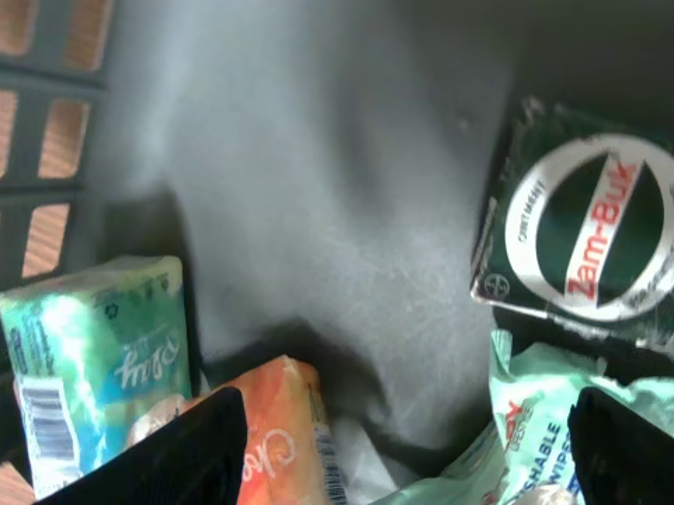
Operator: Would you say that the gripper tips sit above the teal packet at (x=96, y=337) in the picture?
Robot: No.
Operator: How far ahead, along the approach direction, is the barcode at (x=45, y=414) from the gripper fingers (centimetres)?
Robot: Approximately 3.2 cm.
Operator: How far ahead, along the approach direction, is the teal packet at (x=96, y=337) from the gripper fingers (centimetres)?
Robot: Approximately 4.0 cm.
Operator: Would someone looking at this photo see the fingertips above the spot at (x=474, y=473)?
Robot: Yes.
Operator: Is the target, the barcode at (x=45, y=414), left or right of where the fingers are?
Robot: Left.
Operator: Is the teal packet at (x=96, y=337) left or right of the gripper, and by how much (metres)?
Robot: Around 0.092 m left.
